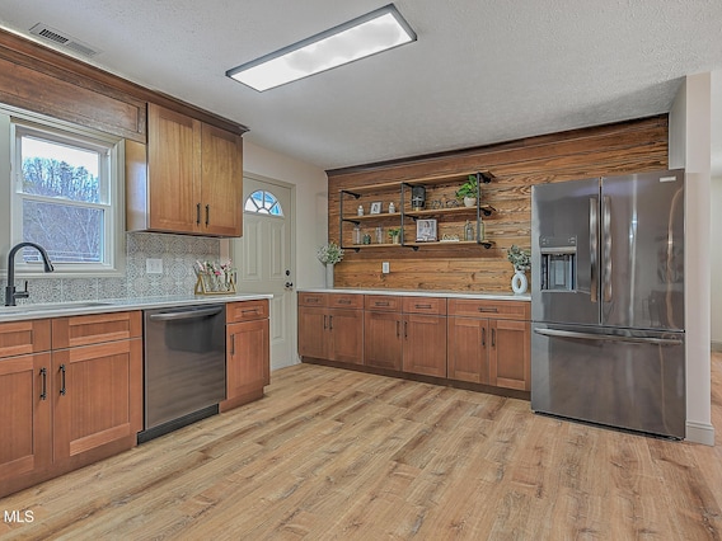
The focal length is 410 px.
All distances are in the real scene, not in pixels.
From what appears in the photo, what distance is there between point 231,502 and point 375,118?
3.00 m

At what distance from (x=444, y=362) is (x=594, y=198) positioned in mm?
1940

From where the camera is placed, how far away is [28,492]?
2.14 metres

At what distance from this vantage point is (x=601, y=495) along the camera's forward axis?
6.59 feet

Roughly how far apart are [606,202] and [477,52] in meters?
1.41

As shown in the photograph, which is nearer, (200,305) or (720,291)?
(200,305)

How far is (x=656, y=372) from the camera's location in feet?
8.96

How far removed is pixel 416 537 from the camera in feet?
5.66

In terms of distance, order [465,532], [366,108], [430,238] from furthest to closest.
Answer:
[430,238] → [366,108] → [465,532]

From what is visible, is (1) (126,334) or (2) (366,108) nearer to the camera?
(1) (126,334)

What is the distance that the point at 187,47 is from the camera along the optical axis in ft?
7.98

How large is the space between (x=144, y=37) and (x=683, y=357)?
12.7 ft

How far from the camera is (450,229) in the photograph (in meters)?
4.53

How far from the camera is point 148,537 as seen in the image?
176cm

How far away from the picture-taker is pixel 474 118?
352 centimetres

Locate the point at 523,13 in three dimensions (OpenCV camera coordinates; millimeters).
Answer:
(830, -1315, 2050)

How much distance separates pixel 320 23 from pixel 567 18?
1.29 metres

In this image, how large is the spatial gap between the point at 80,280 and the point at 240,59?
1862 mm

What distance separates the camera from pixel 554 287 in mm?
3151

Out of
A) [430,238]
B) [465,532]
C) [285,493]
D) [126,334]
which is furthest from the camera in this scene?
[430,238]

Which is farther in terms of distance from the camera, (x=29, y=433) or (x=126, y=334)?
(x=126, y=334)

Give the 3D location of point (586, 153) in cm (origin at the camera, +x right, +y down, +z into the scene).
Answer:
(214, -111, 378)

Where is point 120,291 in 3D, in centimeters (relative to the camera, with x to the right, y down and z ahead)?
(-181, 16, 314)
